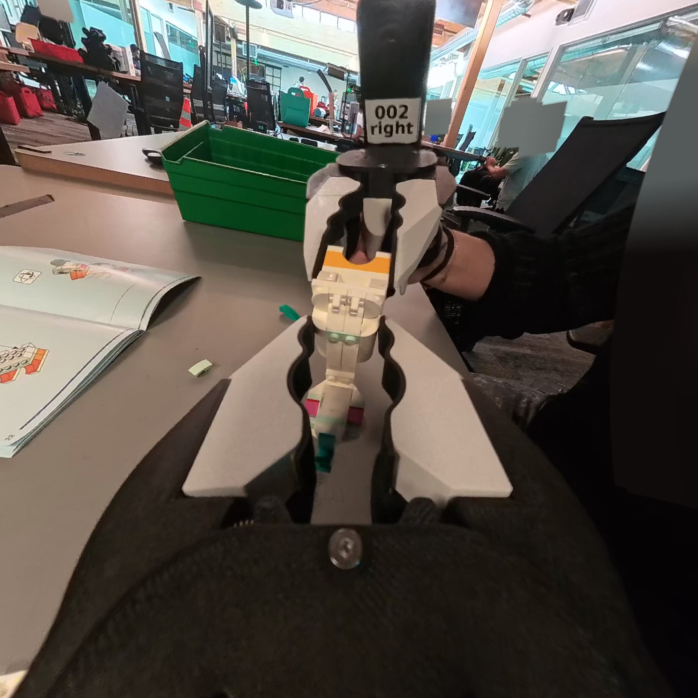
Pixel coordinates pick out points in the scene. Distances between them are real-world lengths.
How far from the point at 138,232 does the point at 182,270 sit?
0.439ft

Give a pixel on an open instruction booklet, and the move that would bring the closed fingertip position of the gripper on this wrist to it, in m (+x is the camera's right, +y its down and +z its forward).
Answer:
(75, 321), offset (-0.237, -0.009, 0.101)

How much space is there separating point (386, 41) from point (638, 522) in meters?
0.364

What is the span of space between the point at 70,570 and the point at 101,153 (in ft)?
2.760

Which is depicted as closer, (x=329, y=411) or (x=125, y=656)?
(x=125, y=656)

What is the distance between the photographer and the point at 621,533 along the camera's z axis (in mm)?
222

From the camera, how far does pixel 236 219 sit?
0.486 meters

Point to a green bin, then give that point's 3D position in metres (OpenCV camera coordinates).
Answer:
(234, 189), at (-0.175, -0.244, 0.447)

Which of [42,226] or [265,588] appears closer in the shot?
[265,588]

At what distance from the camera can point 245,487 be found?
0.208 ft

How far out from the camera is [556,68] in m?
4.693

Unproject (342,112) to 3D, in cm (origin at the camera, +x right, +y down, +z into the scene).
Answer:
(-10.1, -355.7, 439.8)

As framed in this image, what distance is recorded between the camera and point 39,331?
23.4 cm

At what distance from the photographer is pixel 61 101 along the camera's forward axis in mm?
4731

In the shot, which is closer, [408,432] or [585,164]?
[408,432]

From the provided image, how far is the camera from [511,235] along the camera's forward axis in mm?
329

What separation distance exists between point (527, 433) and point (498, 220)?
2.211 feet

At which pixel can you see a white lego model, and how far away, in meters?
(345, 302), 0.126 meters

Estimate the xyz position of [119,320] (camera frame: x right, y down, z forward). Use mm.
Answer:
(-210, -26, 267)

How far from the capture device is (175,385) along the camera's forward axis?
0.228 meters
